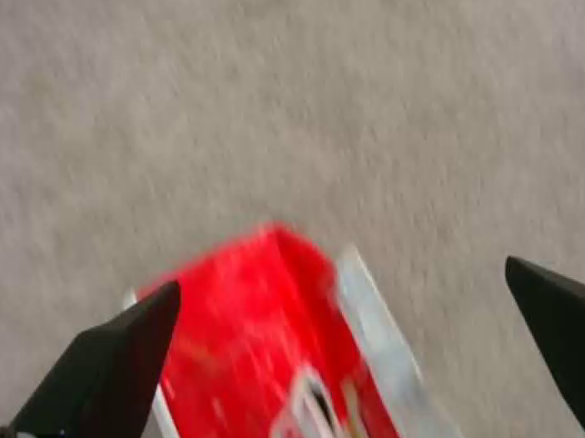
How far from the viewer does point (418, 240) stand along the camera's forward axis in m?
0.240

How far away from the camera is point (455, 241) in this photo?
246mm

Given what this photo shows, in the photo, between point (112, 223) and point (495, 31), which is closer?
point (112, 223)

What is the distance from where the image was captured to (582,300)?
90mm

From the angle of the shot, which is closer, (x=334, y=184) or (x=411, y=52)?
(x=334, y=184)

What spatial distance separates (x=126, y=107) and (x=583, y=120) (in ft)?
1.120

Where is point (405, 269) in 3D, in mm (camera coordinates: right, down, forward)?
(64, 22, 230)

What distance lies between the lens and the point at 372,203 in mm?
243

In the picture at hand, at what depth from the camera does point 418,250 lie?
0.237m

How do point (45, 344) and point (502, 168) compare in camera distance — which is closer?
point (45, 344)

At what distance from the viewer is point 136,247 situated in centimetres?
20.1

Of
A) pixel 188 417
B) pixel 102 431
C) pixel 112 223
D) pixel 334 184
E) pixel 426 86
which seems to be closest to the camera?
pixel 102 431

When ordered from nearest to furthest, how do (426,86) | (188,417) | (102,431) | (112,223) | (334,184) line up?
(102,431) < (188,417) < (112,223) < (334,184) < (426,86)

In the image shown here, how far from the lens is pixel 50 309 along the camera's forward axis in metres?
0.182

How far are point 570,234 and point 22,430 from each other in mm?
309

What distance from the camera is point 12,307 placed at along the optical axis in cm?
17.9

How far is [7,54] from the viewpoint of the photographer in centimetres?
22.7

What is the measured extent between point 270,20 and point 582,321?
0.243 m

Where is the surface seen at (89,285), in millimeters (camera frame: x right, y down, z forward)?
(-92, 23, 189)

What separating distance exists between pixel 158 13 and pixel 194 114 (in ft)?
0.208

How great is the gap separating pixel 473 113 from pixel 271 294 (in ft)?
0.688

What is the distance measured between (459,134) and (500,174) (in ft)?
0.113

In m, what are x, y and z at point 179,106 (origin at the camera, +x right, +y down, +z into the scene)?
(-0.064, -0.048, 0.239)
